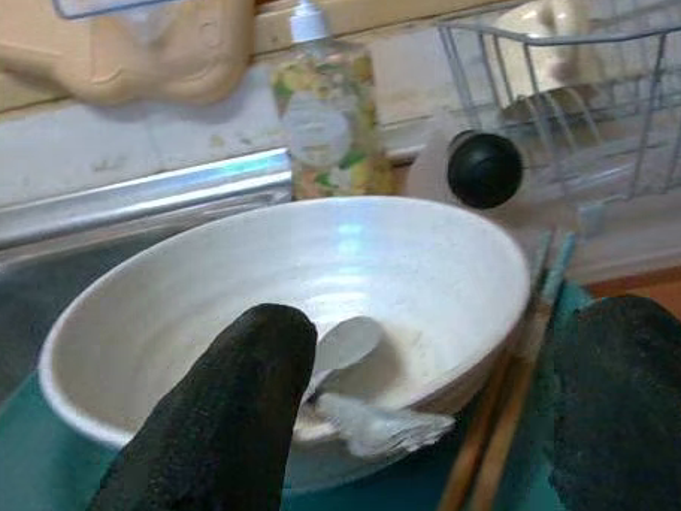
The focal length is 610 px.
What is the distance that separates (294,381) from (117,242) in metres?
0.490

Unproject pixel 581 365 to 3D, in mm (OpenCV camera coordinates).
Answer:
(35, 16, 84)

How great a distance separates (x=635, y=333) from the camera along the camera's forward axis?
0.262 ft

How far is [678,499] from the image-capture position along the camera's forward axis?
6.1 centimetres

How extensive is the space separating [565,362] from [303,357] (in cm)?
4.1

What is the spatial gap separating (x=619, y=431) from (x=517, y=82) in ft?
1.358

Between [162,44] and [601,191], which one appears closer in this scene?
[601,191]

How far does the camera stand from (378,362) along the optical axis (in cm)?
24.5

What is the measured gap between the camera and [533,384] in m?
0.201

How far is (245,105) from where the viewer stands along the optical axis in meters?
0.587

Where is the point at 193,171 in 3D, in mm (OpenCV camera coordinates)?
(-144, -82, 601)

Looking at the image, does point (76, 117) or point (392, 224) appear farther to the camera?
point (76, 117)

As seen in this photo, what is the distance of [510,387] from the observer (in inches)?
7.66

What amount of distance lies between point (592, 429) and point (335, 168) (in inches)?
15.90

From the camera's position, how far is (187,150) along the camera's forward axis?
60.7 cm

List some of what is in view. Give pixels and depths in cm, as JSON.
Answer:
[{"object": "bowl", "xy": [250, 268], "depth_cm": 28.0}]

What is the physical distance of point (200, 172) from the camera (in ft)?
1.959

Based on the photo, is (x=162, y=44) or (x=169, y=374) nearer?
(x=169, y=374)
